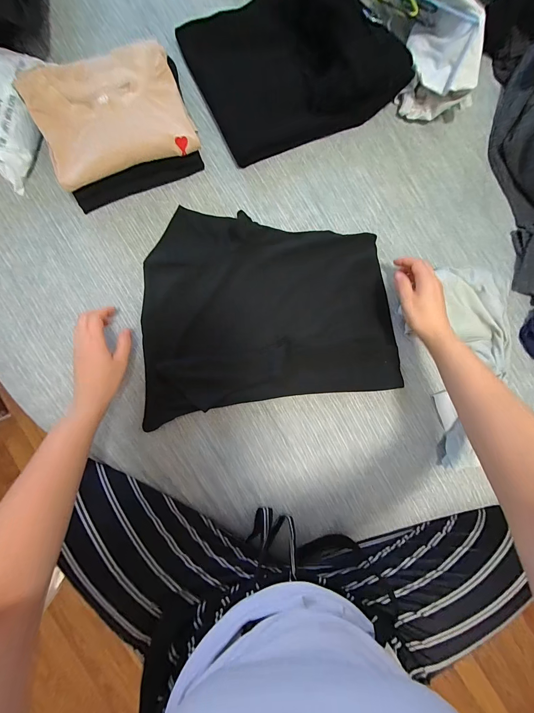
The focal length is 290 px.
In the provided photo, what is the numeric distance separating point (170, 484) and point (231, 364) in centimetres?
22.6

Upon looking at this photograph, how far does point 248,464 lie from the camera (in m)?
0.493

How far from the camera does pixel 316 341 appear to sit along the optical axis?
0.503 m

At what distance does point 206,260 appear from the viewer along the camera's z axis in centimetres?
48.5

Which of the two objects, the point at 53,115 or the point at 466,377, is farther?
the point at 53,115

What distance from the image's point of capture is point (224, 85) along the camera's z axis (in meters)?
0.514

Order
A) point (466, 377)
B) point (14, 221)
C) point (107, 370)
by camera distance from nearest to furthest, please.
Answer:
point (466, 377) < point (107, 370) < point (14, 221)

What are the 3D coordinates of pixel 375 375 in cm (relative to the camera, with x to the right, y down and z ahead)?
(18.3, 3.1, 49.0)

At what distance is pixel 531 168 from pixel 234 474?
0.730m

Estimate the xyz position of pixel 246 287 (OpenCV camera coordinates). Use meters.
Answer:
(-0.035, -0.117, 0.496)

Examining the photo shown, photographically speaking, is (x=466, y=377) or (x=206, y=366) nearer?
(x=466, y=377)

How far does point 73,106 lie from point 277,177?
1.061 feet

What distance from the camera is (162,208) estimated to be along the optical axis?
499 mm

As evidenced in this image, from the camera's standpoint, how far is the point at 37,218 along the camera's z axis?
491 mm

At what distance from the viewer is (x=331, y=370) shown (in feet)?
1.635

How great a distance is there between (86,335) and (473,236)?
0.660 meters

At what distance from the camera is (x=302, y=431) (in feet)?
1.632

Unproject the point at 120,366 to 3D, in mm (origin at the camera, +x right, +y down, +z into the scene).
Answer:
(-205, 14, 409)

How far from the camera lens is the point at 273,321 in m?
0.502

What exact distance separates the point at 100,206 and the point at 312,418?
1.659 feet

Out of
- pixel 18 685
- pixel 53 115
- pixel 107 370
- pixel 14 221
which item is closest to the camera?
pixel 18 685

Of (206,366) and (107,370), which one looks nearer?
(107,370)

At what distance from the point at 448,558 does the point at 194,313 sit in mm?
563
